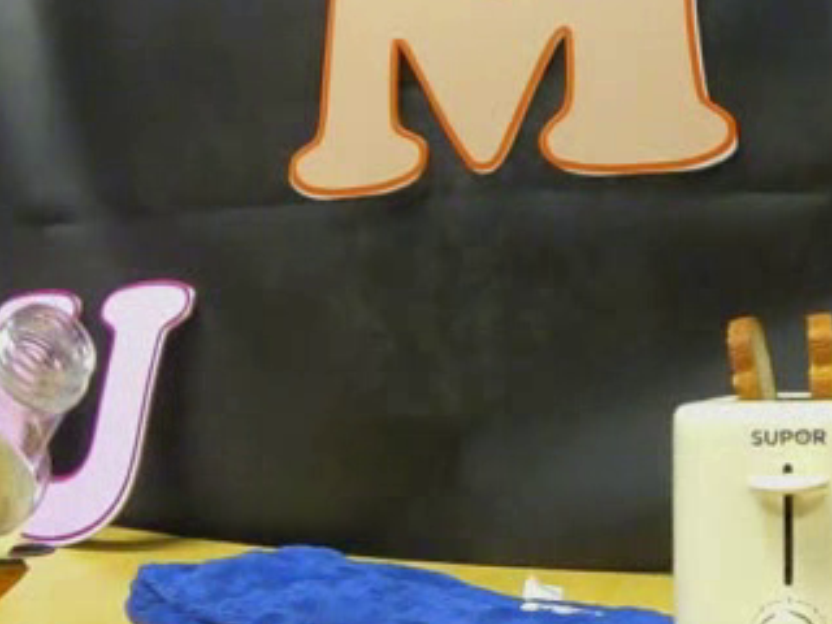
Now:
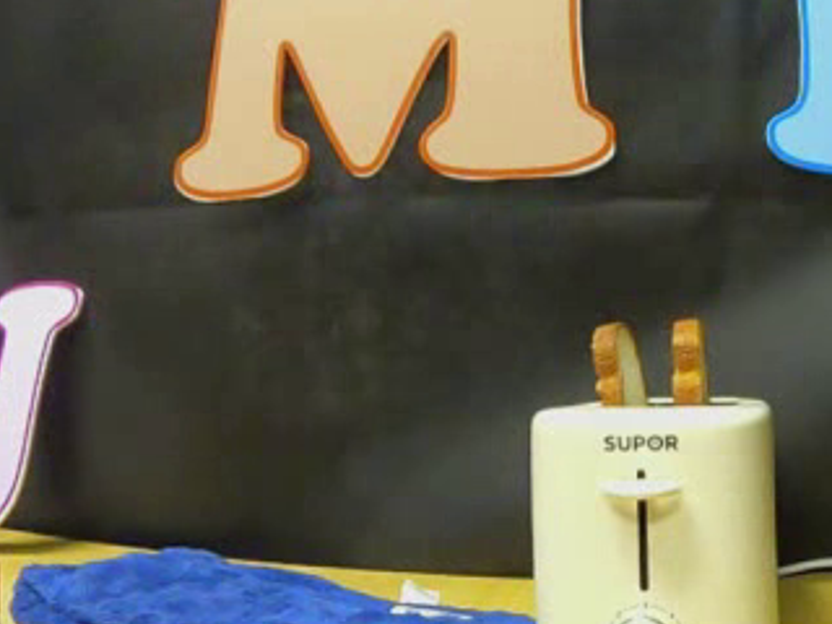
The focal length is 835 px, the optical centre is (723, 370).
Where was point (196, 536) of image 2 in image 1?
[316, 534]
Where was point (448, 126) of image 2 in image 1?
[568, 121]
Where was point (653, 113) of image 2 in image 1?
[773, 106]
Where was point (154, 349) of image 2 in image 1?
[271, 347]
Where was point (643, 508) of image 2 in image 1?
[790, 502]
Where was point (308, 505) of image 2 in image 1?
[429, 502]
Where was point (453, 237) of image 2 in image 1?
[575, 233]
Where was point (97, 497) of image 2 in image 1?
[213, 495]
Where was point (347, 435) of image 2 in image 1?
[469, 431]
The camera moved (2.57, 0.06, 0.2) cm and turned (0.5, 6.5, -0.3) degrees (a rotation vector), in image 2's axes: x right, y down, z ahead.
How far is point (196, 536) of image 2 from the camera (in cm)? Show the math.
Same point in image 1: (316, 534)
Lens distortion: too large to triangulate
Estimated depth ~ 66.5 cm
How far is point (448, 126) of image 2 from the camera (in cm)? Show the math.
Same point in image 1: (568, 121)
Lens distortion: too large to triangulate
Estimated depth ~ 63.1 cm
